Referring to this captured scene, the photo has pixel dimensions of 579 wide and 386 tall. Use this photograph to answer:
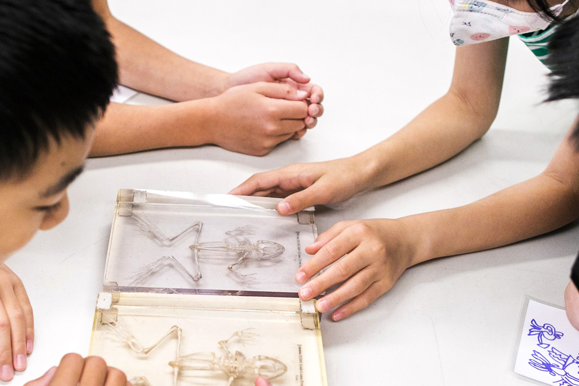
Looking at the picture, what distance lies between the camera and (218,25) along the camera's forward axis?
1.42m

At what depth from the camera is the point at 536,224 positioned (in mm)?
1051

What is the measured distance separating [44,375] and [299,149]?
521mm

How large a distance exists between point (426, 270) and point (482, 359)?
14 cm

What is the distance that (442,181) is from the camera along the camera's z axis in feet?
3.73

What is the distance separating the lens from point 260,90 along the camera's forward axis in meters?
1.14

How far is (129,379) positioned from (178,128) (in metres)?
0.44

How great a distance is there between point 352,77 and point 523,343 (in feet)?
1.85

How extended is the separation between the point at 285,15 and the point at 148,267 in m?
0.69

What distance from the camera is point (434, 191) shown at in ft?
3.65

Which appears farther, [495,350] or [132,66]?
[132,66]

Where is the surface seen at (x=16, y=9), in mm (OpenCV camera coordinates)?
(-218, -146, 656)

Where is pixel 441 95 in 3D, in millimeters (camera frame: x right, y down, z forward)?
(235, -151, 1300)

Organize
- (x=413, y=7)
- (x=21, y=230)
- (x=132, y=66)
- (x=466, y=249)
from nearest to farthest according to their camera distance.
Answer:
(x=21, y=230) → (x=466, y=249) → (x=132, y=66) → (x=413, y=7)

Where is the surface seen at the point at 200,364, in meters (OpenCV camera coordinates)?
(-0.09, 0.17, 0.81)

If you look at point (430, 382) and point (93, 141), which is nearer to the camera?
point (430, 382)

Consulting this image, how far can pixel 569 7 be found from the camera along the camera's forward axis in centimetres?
105

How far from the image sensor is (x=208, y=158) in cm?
113

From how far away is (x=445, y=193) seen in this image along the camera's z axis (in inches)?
43.8

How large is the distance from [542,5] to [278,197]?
393 millimetres

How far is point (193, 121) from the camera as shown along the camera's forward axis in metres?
1.13

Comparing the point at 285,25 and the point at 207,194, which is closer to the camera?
the point at 207,194

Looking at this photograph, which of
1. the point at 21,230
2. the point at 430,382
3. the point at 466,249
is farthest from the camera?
the point at 466,249
